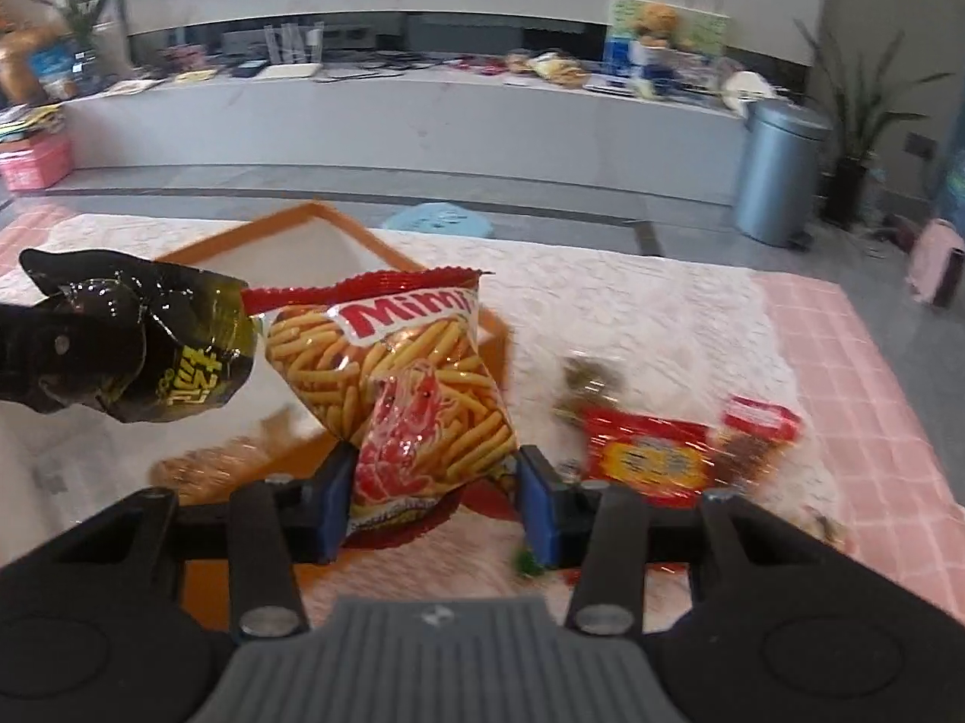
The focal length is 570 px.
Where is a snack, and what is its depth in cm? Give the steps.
Location: (377, 353)
Edges: (360, 276), (413, 523)
Span in the image = sqrt((413 - 360)^2 + (523 - 276)^2) = 253 px
True span ≈ 6.2 cm
Distance from the camera = focal length * true span / span in the image = 570 * 6.2 / 253 = 14.0 cm
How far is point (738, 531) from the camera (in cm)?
7.7
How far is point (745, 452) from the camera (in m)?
0.352
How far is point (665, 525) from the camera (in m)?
0.083
